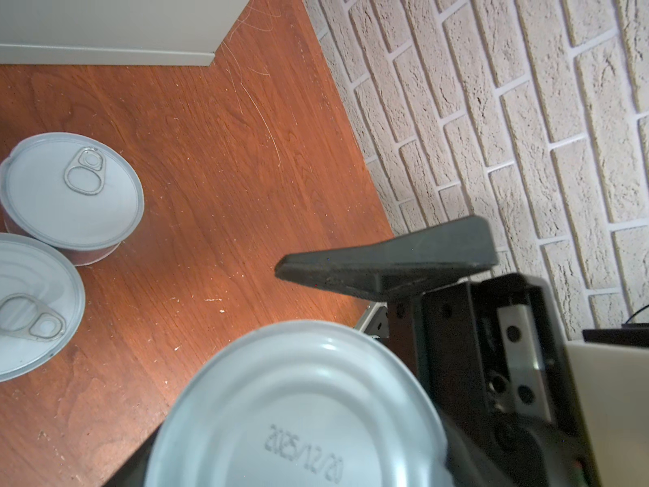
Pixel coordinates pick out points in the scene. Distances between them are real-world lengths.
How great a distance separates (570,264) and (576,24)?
0.362 metres

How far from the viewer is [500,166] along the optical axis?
1.757ft

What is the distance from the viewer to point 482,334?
0.399 feet

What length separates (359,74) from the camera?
593 millimetres

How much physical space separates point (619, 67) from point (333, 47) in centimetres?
45.6

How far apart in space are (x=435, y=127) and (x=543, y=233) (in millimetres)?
275

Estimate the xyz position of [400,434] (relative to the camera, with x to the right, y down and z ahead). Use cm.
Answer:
(1.9, 4.7, 7.1)

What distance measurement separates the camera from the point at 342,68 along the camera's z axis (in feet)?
1.989

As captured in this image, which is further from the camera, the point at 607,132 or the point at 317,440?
the point at 607,132

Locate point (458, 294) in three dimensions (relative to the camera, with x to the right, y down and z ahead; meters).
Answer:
(0.059, 0.022, 0.125)

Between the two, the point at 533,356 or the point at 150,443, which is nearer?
the point at 150,443

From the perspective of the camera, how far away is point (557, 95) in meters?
0.459

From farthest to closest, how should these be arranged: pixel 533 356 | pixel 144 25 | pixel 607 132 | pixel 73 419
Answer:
pixel 607 132
pixel 144 25
pixel 73 419
pixel 533 356

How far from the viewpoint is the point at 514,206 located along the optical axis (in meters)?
0.550

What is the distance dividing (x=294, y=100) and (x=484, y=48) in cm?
31.8

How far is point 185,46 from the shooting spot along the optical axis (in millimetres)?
292

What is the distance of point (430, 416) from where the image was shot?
7.3 centimetres

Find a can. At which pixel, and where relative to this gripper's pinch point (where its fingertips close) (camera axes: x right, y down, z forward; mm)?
(301,404), offset (2, -15, -22)
